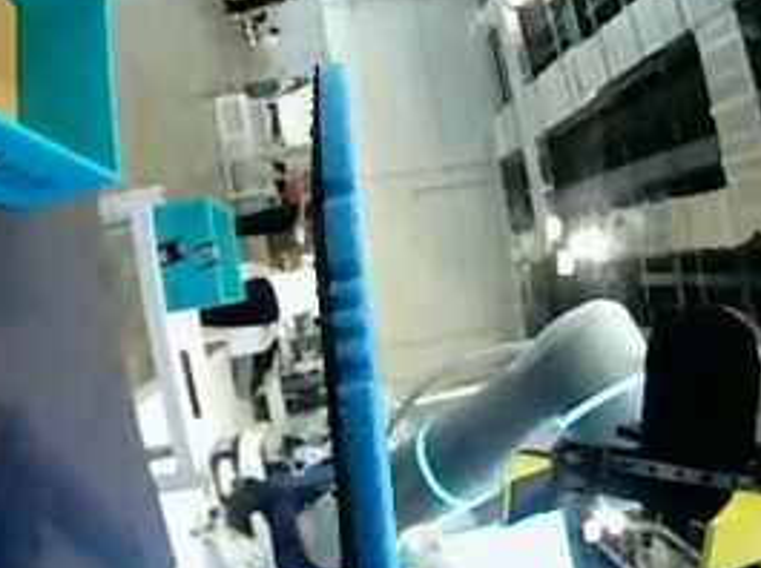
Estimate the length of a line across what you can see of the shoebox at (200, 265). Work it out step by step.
Physical size ~ 28.6 cm
Endpoints: (191, 198), (206, 306)
Size in pixels = sqrt((206 - 191)**2 + (306 - 198)**2) = 109 px
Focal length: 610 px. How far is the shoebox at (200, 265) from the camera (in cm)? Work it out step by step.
Distance = focal length * physical size / size in pixels = 610 * 28.6 / 109 = 160.1 cm
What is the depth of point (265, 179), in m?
7.331
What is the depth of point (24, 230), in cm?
64.6
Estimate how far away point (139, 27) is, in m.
4.047
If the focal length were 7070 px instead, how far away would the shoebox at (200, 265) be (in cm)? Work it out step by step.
Distance = focal length * physical size / size in pixels = 7070 * 28.6 / 109 = 1855.1 cm
